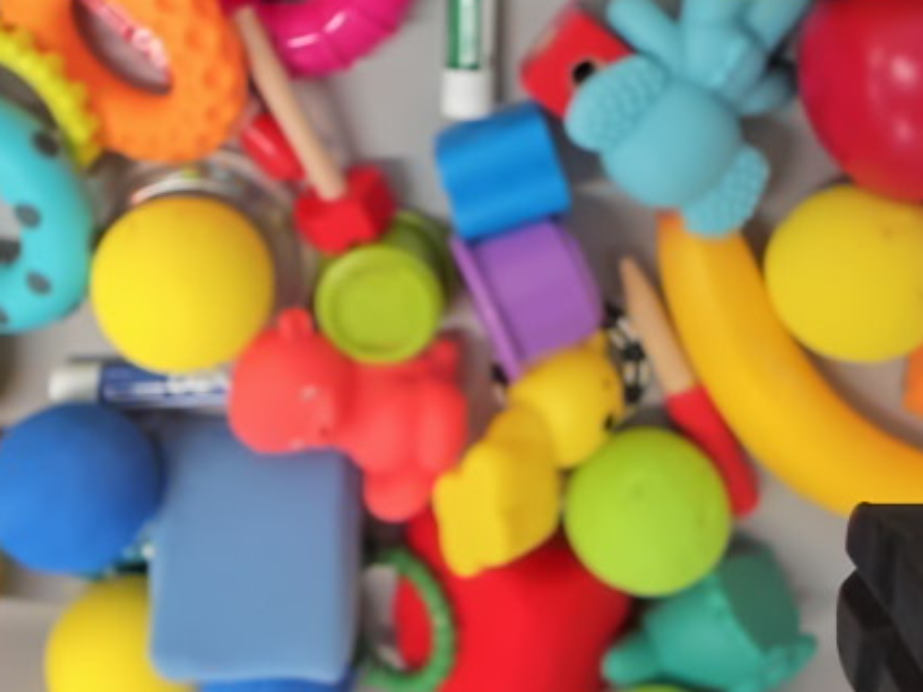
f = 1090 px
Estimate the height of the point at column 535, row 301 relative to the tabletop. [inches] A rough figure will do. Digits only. 2
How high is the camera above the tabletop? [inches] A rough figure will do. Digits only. 15
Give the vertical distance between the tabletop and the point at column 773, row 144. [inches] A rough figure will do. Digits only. 0
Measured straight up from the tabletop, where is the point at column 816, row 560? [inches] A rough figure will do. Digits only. 0
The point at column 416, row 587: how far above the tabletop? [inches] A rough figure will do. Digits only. 1
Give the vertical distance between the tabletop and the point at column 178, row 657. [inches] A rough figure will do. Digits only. 3
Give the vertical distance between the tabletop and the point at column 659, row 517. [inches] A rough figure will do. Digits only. 2
